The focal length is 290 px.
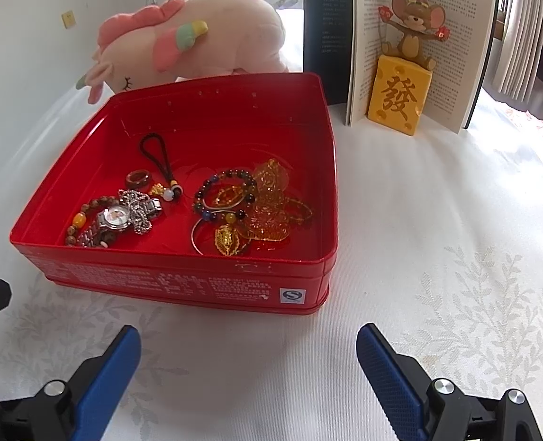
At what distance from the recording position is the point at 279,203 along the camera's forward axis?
237 mm

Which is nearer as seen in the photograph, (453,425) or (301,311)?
(453,425)

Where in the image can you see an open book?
(463, 54)

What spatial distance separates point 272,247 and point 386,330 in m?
0.11

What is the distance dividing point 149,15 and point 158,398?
0.44 metres

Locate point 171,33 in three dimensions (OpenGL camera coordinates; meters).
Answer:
(-0.122, 0.248, -0.306)

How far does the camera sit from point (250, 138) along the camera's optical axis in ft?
1.06

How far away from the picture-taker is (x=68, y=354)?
0.17m

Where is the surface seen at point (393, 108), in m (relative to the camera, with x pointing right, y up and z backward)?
(0.151, 0.140, -0.317)

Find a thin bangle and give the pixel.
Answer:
[208, 234]

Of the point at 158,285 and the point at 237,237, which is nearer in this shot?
the point at 158,285

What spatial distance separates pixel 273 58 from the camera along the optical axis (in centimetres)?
37.5

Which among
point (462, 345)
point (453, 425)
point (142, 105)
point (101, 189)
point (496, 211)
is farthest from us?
point (142, 105)

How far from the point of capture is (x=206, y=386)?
0.16m

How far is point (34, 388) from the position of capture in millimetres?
148

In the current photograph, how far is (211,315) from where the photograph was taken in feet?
0.63

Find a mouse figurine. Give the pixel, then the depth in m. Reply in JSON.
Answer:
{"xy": [407, 66], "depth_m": 0.273}

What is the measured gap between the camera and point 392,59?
0.917 ft

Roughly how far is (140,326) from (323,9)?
0.36 m
